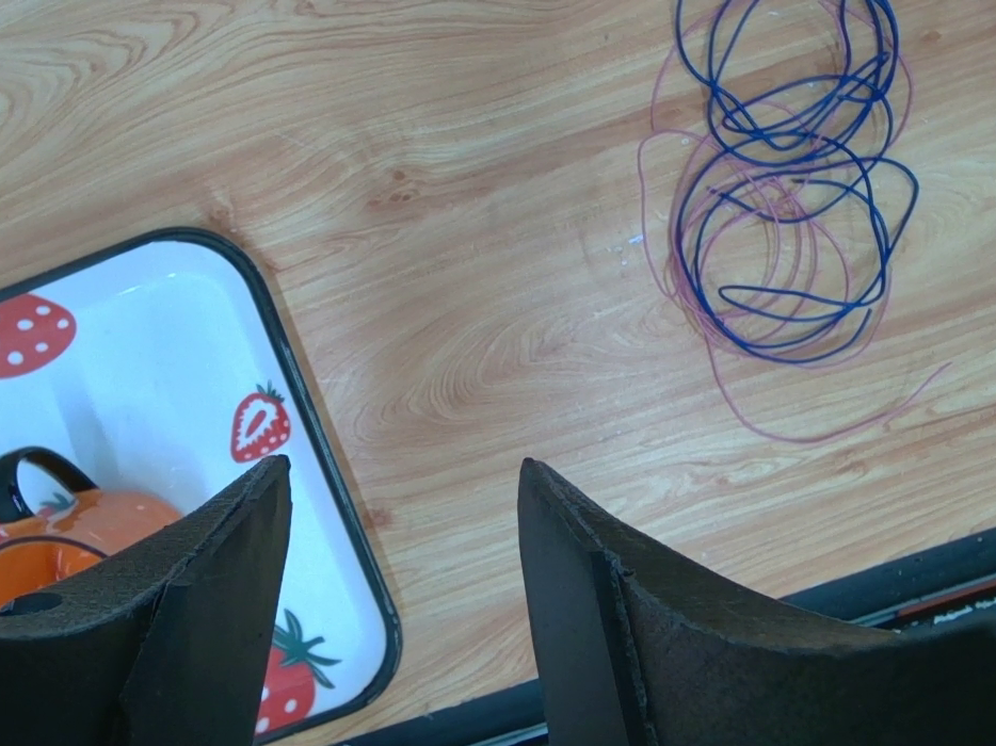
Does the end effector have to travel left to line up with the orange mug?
Yep.
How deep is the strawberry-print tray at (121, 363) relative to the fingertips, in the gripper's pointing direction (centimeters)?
15.5
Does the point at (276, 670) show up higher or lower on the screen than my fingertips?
Lower.
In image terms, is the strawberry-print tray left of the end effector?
Yep.
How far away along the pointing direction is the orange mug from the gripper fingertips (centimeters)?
4.7
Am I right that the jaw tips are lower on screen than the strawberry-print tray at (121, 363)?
Yep.
